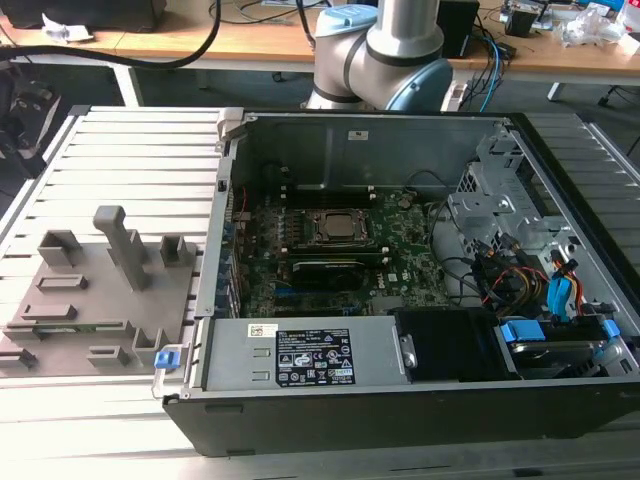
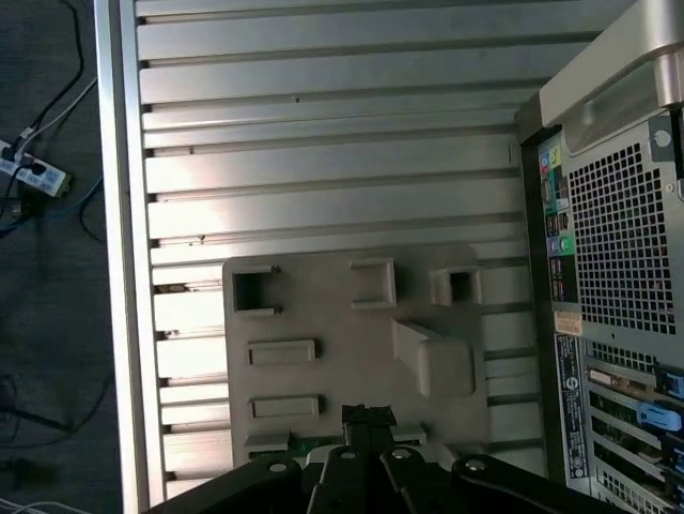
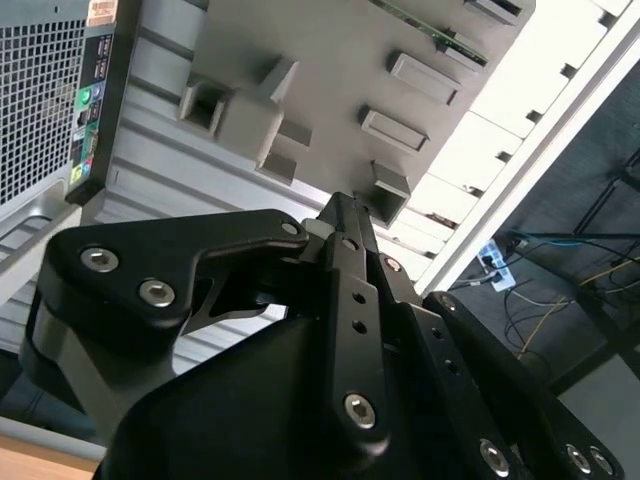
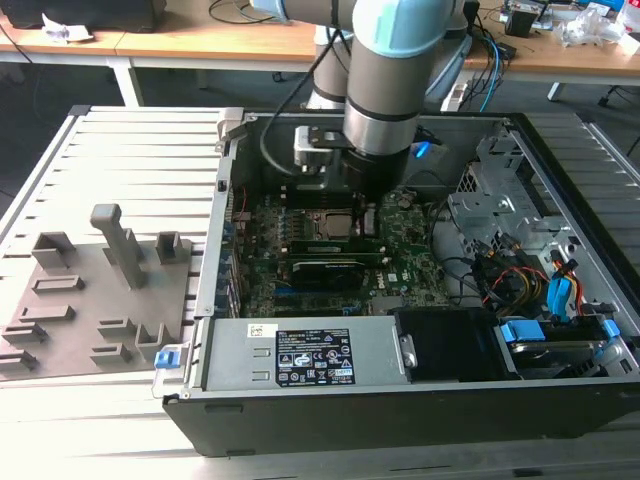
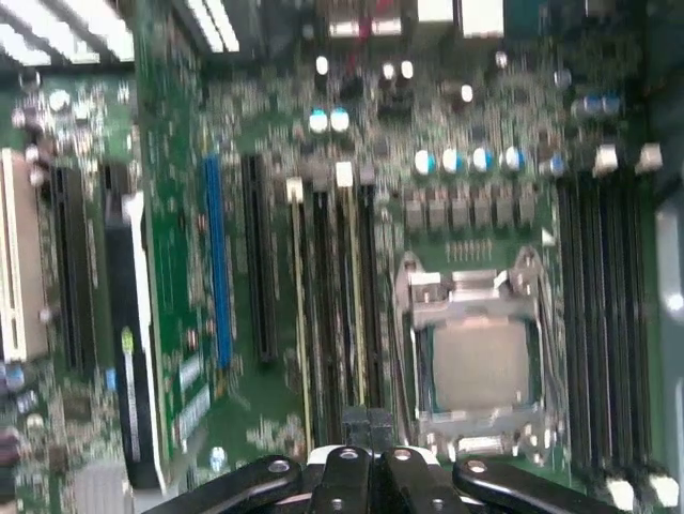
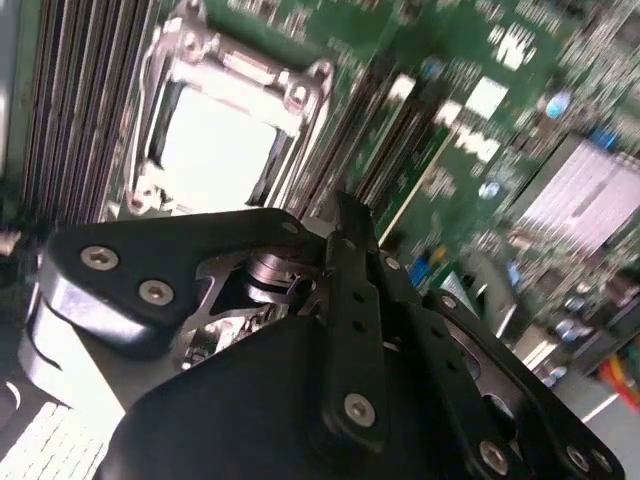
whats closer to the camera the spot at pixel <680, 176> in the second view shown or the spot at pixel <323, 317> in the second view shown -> spot at pixel <680, 176> in the second view shown
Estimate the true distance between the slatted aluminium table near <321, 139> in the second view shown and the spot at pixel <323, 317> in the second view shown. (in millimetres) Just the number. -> 155
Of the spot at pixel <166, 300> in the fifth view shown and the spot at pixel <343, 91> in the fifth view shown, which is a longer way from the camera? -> spot at pixel <343, 91> in the fifth view shown
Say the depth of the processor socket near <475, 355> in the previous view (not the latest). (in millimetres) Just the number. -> 191
